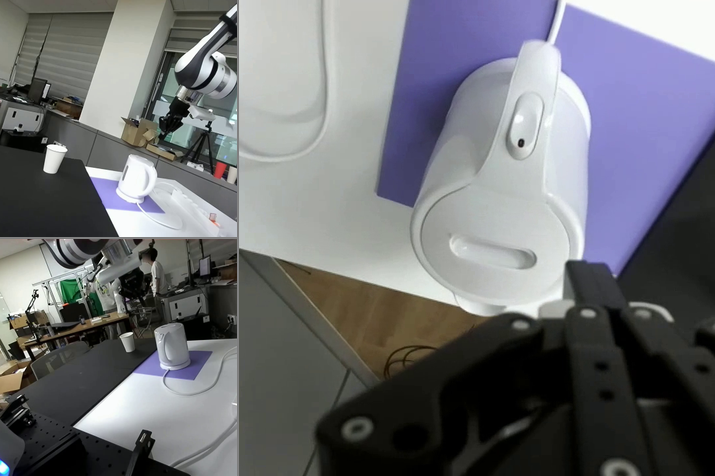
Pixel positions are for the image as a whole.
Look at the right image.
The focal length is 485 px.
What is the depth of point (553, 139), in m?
0.332
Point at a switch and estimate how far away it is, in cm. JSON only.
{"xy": [525, 124], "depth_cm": 28.4}
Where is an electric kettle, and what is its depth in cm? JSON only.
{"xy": [502, 185], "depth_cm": 30.3}
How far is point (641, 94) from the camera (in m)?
0.434
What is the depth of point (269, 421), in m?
1.553
